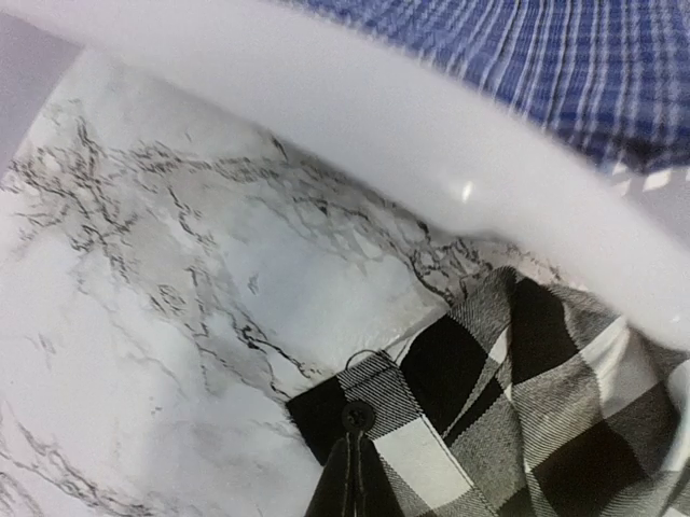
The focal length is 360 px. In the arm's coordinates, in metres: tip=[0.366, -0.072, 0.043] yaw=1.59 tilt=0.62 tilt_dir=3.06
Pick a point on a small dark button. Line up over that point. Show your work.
Small dark button: pixel (358, 414)
Where the gripper would land: (349, 427)
Error right in the image ≈ 0.003 m
Error up in the image ≈ 0.005 m
Image right, in the arm's axes = (cos(yaw), sin(yaw)) = (cos(1.59), sin(1.59)) = (-0.019, 1.000)
Image up, in the arm's axes = (-sin(yaw), cos(yaw)) = (-1.000, -0.019)
Move = error right × image right + error up × image up = 0.003 × (-0.019, 1.000) + 0.005 × (-1.000, -0.019) = (-0.005, 0.003) m
Goal = tip + move = (0.366, -0.072) + (-0.005, 0.003) = (0.361, -0.069) m
Length of the move = √((-0.005)² + 0.003²) = 0.006 m
Lined up already (within 0.02 m)? 0.006 < 0.02, so yes
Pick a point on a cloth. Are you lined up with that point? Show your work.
Cloth: pixel (525, 404)
Where the gripper would land: (349, 427)
Error right in the image ≈ 0.066 m
Error up in the image ≈ 0.005 m
Image right, in the arm's axes = (cos(yaw), sin(yaw)) = (cos(1.59), sin(1.59)) = (-0.019, 1.000)
Image up, in the arm's axes = (-sin(yaw), cos(yaw)) = (-1.000, -0.019)
Move = error right × image right + error up × image up = 0.066 × (-0.019, 1.000) + 0.005 × (-1.000, -0.019) = (-0.006, 0.066) m
Goal = tip + move = (0.366, -0.072) + (-0.006, 0.066) = (0.360, -0.006) m
Length of the move = √((-0.006)² + 0.066²) = 0.066 m
Lined up (within 0.02 m)? 0.066 ≥ 0.02, so no
